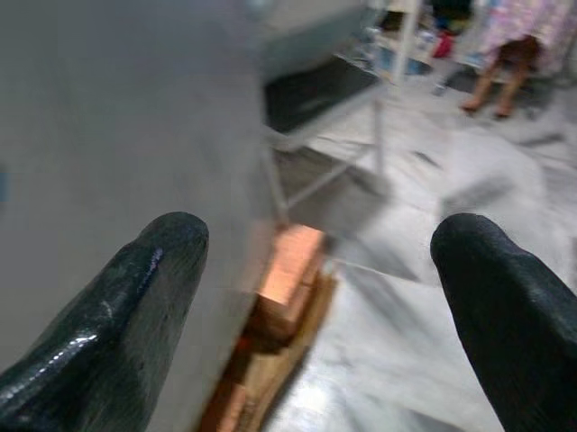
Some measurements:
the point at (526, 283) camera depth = 0.07m
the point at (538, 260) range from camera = 0.07m
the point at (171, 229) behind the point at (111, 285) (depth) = 0.02m
